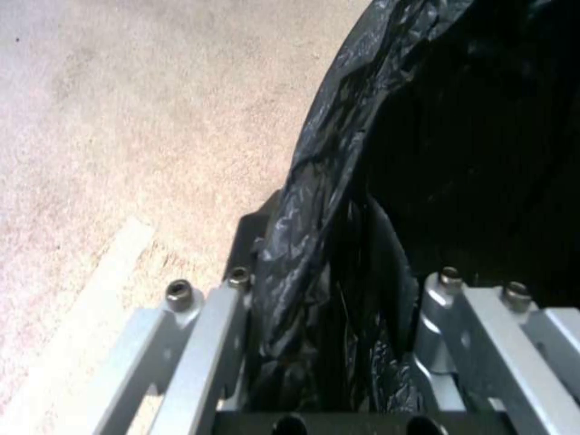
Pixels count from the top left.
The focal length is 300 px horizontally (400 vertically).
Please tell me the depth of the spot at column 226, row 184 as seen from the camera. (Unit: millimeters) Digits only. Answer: 367
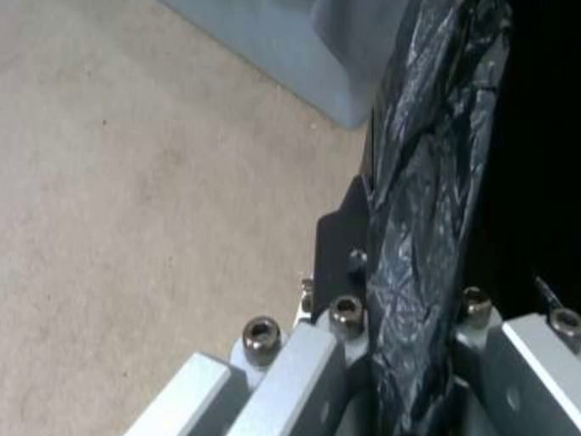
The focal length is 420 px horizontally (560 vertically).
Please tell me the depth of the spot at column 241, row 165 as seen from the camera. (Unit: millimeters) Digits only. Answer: 656
